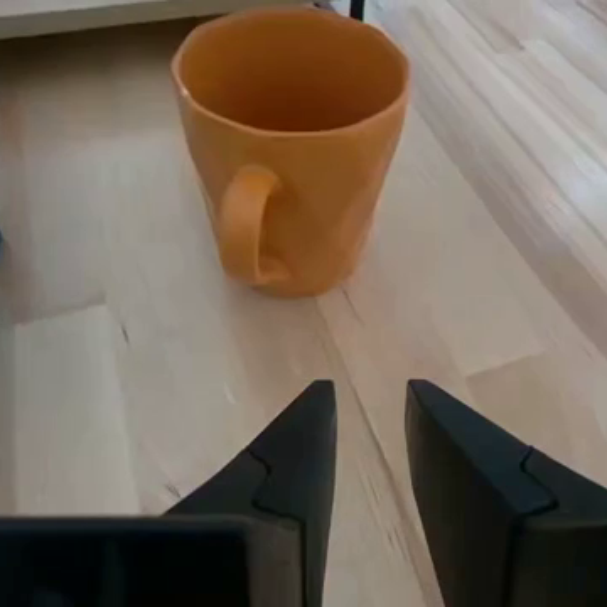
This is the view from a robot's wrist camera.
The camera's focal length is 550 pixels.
The orange handled ceramic mug at pixel column 290, row 75 lies to the gripper's left.
The camera is separated from the orange handled ceramic mug at pixel column 290, row 75 by 23.5 cm.
Seen from the wrist camera, the orange handled ceramic mug at pixel column 290, row 75 sits off the gripper axis vertically, at 6.7 cm up.
